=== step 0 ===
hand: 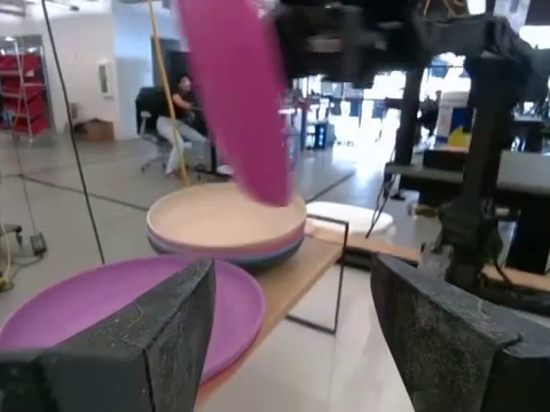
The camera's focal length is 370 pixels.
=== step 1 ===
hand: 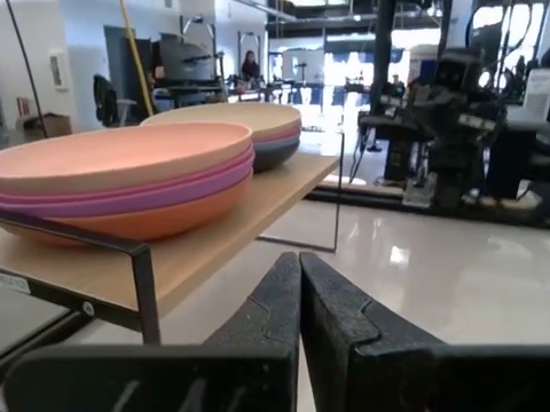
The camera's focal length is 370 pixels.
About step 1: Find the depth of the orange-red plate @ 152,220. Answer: Looks like 23.4 centimeters.
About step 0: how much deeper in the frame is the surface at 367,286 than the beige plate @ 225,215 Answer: The surface at 367,286 is 19.8 centimeters farther back.
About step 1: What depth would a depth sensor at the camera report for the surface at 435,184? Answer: The depth is 72.9 centimeters.
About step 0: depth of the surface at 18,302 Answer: It's roughly 197.4 centimeters from the lens.
